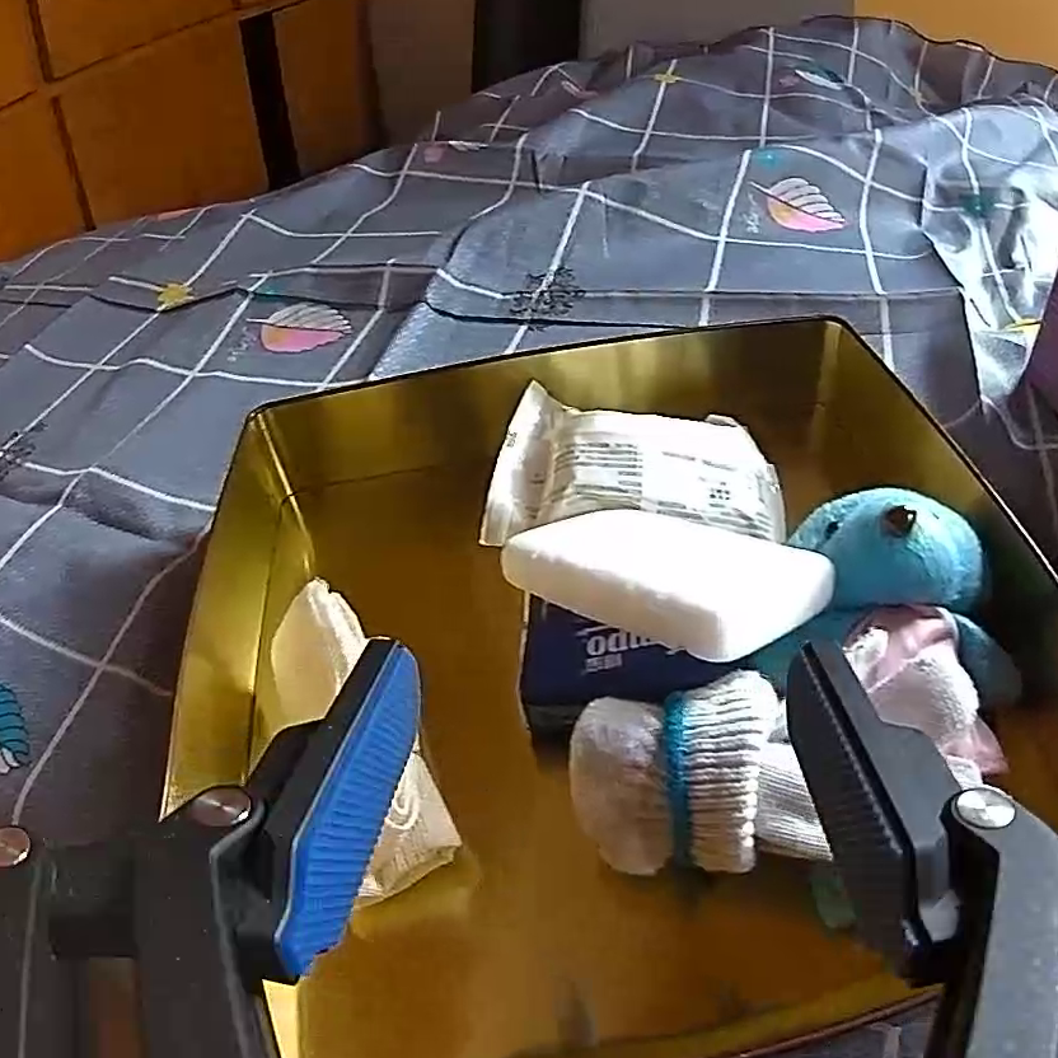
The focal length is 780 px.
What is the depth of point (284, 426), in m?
0.332
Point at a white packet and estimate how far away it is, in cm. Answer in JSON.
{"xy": [565, 459], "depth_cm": 30.5}
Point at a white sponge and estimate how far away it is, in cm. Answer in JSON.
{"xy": [692, 586], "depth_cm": 22.0}
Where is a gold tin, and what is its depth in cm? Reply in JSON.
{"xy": [523, 970], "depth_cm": 19.0}
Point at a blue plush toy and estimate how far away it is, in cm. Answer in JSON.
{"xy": [897, 546], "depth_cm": 22.3}
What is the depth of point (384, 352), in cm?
43.8
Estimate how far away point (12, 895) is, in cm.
4.9
